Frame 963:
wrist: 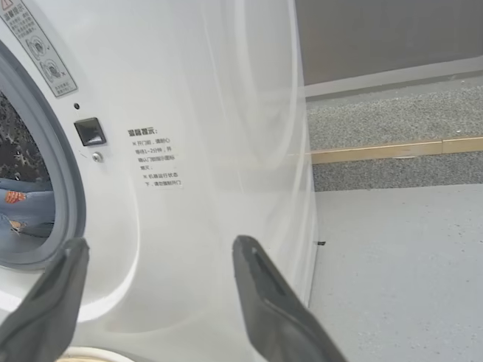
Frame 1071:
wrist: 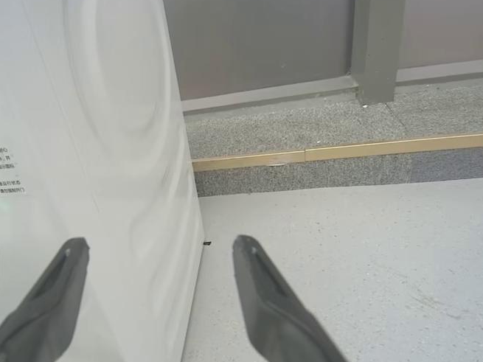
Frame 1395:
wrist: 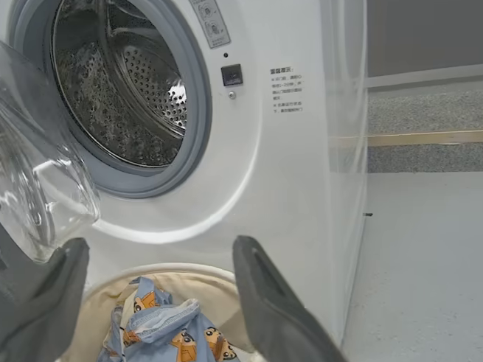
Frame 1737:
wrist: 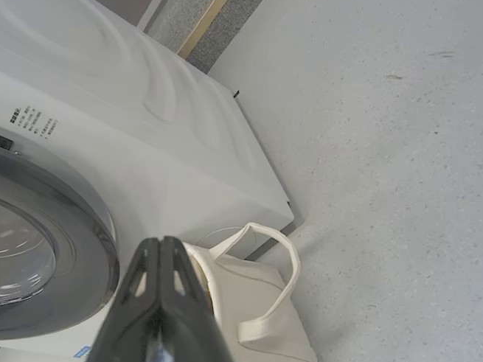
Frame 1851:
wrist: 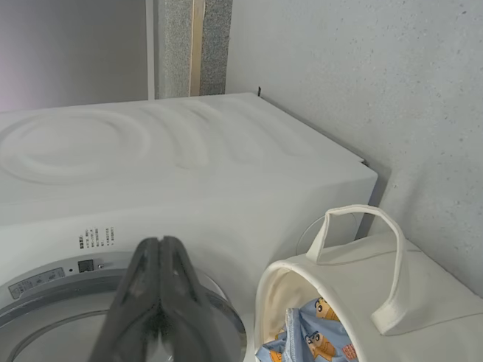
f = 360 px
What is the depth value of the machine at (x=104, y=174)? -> about 19.1 inches
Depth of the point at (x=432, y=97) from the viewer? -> about 21.1 inches
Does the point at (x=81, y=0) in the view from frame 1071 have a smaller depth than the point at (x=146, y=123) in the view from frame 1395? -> yes
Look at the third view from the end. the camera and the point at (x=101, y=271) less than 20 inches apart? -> no
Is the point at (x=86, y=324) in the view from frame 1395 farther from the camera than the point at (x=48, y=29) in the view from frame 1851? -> no
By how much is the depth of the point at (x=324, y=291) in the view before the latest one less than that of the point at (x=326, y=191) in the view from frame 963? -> 15.4 inches
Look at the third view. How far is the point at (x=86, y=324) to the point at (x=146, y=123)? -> about 18.4 inches
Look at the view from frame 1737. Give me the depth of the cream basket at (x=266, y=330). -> about 15.6 inches
